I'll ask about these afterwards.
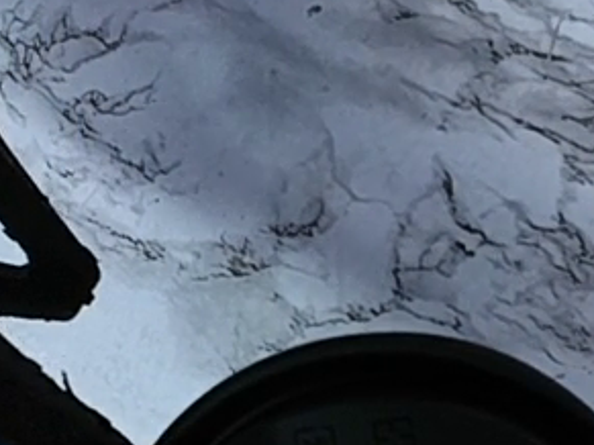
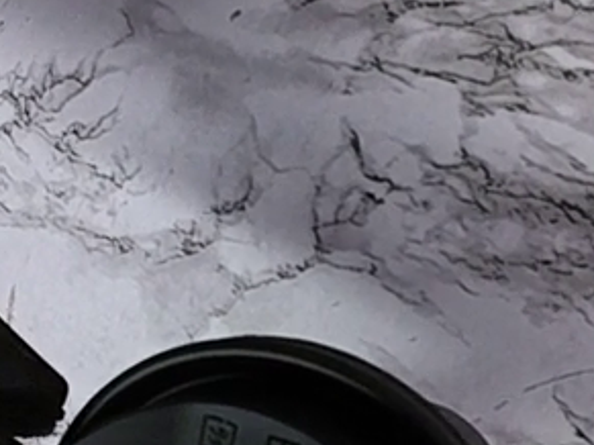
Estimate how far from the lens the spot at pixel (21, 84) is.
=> 319mm
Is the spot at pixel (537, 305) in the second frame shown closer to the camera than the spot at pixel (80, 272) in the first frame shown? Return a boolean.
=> False
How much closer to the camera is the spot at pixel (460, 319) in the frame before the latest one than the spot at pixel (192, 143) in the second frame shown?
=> 56mm
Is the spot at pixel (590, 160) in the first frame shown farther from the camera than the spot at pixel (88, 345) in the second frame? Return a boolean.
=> False
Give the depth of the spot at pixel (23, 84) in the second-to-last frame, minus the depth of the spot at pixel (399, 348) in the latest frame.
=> 34mm
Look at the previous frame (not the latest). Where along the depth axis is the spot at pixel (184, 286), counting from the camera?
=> 228mm
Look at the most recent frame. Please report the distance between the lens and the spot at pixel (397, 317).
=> 223mm
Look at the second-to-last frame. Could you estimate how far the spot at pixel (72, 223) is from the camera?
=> 238mm
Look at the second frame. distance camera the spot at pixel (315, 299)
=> 235mm
